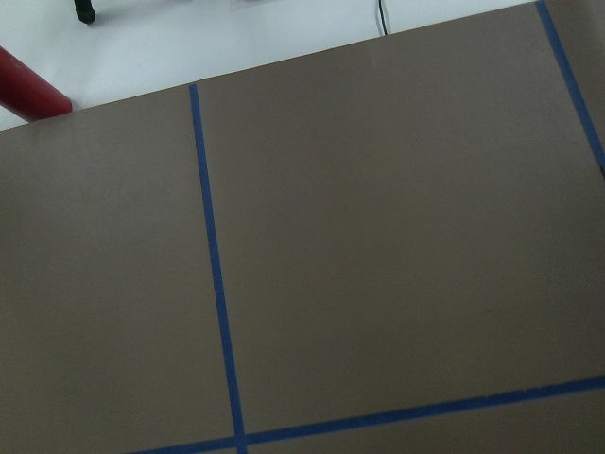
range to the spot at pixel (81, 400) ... 45.1 cm
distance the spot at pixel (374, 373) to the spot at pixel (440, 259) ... 12.6 cm
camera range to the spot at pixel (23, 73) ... 52.7 cm
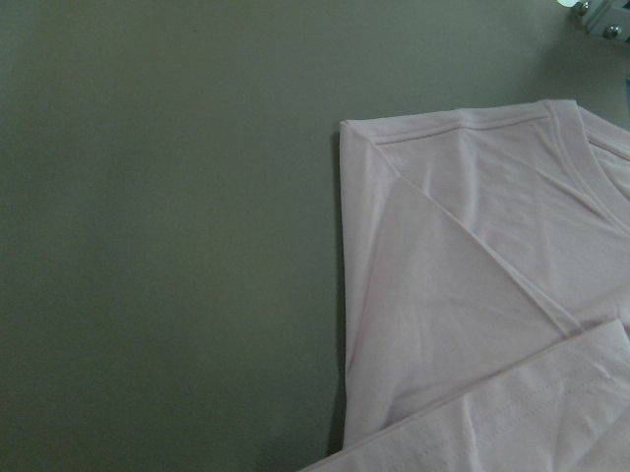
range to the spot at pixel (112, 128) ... 21.4 cm
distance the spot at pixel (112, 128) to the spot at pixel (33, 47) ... 6.4 cm
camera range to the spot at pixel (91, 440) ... 15.7 cm
